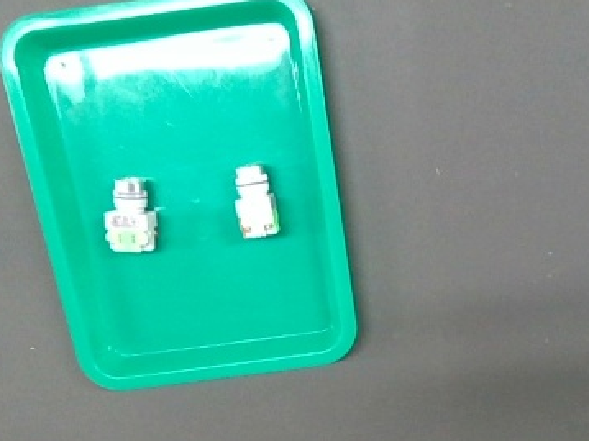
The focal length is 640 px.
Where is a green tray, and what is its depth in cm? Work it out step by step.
Position in the image: (171, 92)
Edges: (150, 0), (205, 378)
Apparent size = √((205 − 150)² + (378 − 0)²) = 382 px
Real size ≈ 33.2 cm
Depth = focal length × real size ÷ apparent size = 640 × 33.2 ÷ 382 = 55.6 cm
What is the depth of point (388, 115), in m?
0.564
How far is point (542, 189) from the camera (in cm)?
58.3
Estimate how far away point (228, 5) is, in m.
0.524
